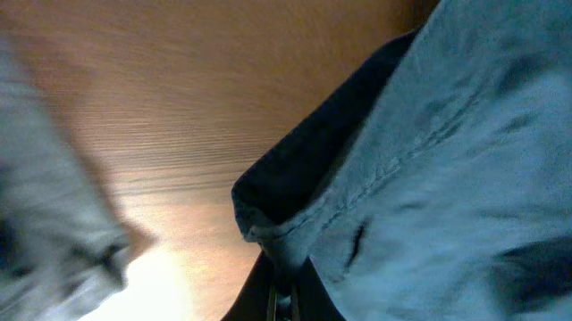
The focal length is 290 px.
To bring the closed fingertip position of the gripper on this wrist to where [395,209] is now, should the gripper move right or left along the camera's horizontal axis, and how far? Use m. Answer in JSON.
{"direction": "right", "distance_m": 0.098}

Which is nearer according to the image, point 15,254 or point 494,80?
point 15,254

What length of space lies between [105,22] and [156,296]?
0.229 m

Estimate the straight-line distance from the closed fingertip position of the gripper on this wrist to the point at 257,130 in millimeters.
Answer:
144

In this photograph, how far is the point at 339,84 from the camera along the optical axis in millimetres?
220

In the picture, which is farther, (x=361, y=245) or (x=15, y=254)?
(x=361, y=245)

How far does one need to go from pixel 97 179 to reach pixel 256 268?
201 mm

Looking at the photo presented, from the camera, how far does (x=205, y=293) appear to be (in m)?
0.269

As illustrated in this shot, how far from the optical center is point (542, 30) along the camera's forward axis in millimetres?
224

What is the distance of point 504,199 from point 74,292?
1.226ft

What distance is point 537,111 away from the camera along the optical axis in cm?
24.4

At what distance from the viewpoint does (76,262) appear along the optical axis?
0.702 feet

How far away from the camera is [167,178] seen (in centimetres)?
22.9

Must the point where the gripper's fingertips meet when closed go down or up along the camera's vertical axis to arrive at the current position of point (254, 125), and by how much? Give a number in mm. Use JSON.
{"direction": "up", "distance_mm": 61}

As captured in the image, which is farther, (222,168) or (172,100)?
(222,168)

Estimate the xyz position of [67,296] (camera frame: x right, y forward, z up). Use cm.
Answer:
(-16.1, 21.0, -9.9)

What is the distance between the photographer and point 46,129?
0.198 metres

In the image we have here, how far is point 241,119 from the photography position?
0.725 feet

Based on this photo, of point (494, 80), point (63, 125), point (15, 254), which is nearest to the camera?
point (15, 254)

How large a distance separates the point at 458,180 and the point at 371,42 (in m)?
0.148

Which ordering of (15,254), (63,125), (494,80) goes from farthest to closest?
(494,80) → (63,125) → (15,254)

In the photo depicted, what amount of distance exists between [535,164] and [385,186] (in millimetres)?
146

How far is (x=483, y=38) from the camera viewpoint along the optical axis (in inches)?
8.51

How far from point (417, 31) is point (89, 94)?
23.7 centimetres

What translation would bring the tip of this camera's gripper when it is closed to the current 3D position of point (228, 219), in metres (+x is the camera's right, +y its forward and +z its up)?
(-0.049, 0.152, -0.016)

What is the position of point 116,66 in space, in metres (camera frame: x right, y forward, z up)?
(-0.118, 0.199, 0.066)

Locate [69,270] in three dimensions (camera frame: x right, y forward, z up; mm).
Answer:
(-160, 211, -81)
